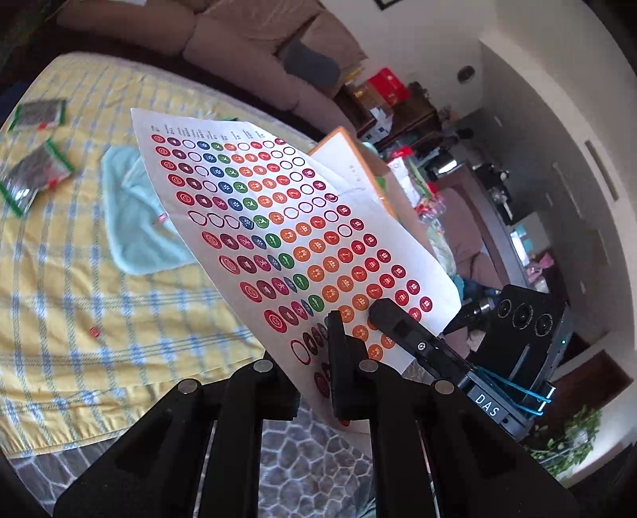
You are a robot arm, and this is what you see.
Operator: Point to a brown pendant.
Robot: I can't tell, because I don't see any brown pendant.
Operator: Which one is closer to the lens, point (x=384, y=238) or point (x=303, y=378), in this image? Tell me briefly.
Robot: point (x=303, y=378)
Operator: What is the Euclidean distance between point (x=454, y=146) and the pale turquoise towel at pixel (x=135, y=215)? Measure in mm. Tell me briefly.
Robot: Roughly 3998 mm.
